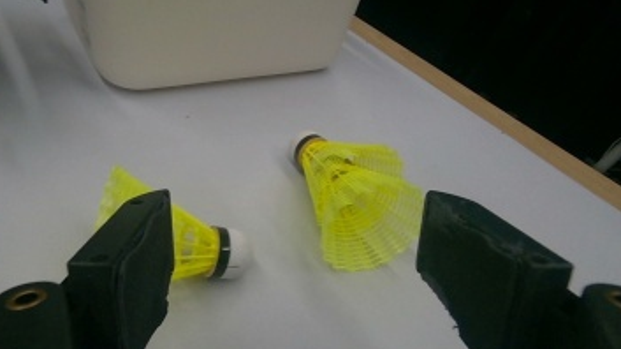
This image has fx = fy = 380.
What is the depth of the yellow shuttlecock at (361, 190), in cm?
23.5
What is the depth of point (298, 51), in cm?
36.0
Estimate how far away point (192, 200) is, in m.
0.24
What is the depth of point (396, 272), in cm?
23.6
